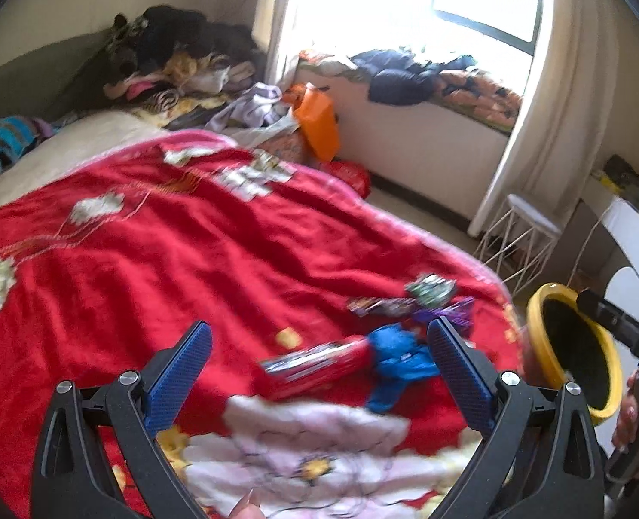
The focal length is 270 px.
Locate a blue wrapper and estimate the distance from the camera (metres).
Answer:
(397,356), 0.193 metres

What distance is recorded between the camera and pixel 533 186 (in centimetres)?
98.9

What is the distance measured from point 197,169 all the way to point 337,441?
0.449 meters

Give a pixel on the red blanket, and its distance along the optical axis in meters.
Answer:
(166, 257), 0.243 meters

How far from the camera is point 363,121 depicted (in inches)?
56.51

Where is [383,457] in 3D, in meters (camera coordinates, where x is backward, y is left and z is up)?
(-0.149, -0.047, -0.145)

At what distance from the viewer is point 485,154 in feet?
3.707

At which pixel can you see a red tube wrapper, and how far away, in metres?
[316,364], 0.175 metres

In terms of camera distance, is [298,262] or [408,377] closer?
[408,377]

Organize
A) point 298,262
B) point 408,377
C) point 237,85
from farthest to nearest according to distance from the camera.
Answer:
point 237,85 → point 298,262 → point 408,377

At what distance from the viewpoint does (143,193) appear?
0.332 m

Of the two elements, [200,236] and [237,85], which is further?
[237,85]

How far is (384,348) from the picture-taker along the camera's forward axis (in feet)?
0.634

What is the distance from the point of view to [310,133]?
1.306 meters

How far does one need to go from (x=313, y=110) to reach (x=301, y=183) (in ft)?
3.523

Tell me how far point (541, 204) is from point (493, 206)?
0.289 metres

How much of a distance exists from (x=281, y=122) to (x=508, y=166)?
1132 mm

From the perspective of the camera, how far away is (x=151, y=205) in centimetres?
31.8

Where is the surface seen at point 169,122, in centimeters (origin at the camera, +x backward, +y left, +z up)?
(-115.4, 83.0, 75.4)

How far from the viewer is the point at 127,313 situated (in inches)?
7.05
